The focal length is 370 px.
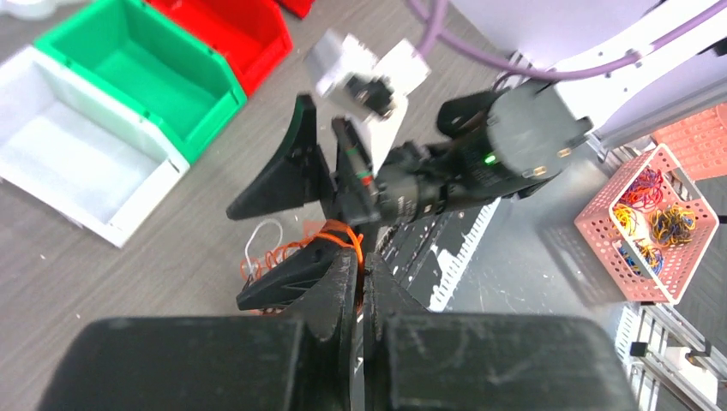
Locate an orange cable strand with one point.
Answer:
[343,233]

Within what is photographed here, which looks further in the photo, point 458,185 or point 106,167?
point 106,167

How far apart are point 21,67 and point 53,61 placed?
0.027 metres

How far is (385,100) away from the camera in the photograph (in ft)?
0.649

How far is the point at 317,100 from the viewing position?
57.7 centimetres

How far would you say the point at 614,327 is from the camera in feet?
2.268

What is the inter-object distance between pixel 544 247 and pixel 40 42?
2.521ft

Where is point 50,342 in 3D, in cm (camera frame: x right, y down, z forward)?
(-31.6, 13.6, 37.1)

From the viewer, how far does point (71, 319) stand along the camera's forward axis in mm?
382

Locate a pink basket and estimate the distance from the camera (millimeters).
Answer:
(656, 223), 806 millimeters

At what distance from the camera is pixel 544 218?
2.300 ft

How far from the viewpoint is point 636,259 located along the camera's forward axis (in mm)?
651

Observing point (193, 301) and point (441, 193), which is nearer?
point (441, 193)

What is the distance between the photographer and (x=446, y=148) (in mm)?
266

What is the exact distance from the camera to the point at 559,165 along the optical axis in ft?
0.679

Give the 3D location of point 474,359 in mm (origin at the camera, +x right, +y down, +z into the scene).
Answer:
(10, 13, 32)

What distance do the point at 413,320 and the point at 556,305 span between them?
0.720m

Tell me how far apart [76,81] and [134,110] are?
0.195ft

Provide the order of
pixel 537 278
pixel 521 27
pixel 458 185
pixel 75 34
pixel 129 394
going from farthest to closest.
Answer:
pixel 521 27 > pixel 537 278 > pixel 75 34 > pixel 458 185 > pixel 129 394
